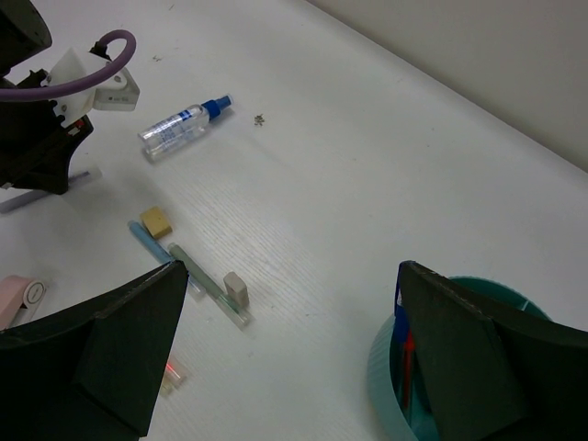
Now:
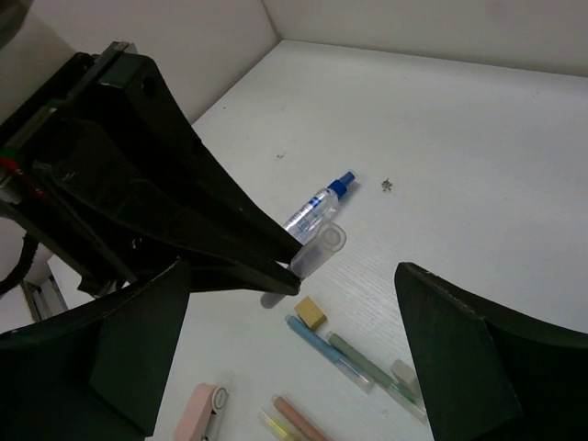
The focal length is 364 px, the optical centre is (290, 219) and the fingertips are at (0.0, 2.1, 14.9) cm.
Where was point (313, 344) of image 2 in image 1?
[153, 251]
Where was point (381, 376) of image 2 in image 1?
[214, 288]
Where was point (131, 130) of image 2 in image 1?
out of view
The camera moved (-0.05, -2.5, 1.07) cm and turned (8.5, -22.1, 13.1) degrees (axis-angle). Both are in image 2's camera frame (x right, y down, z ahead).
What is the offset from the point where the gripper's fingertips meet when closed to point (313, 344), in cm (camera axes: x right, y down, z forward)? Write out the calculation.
Same point in image 1: (153, 251)
Lens distortion: small
Corrected for the turn = (153, 251) rotated by (-8.5, 22.1, -13.1) degrees = (313, 317)
Shift in y = 317 - 344 = -27 px
Pixels from centre = 317 - 219 = 98 px
Depth = (focal length × move down - pixels from centre × move ahead) / shift = (364 × (-2.5) - 98 × 1.07) / (-27) = (-910 - 104.86) / (-27) = -1014.86 / (-27) = 37.6 cm
Right of the camera = (x - centre x) × depth / focal length = (313 - 290) × 37.6 / 364 = 2.4 cm
Down from the camera = (y - centre y) × depth / focal length = (344 - 219) × 37.6 / 364 = 12.9 cm
Offset = (right, down, depth) - fingertips = (2.4, 12.9, 37.6) - (0.0, 2.1, 14.9) = (2.4, 10.8, 22.7) cm
Between the fingers? no
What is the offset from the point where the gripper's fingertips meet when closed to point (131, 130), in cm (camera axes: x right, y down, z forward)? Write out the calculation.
Same point in image 1: out of view, so can't triangulate
Depth ≈ 14.0 cm
Right of the camera = (x - centre x) × depth / focal length = (131 - 290) × 14.0 / 364 = -6.1 cm
Down from the camera = (y - centre y) × depth / focal length = (130 - 219) × 14.0 / 364 = -3.4 cm
Offset = (right, down, depth) - fingertips = (-6.1, -3.4, 14.0) - (0.0, 2.1, 14.9) = (-6.1, -5.5, -0.9) cm
Between the fingers? no
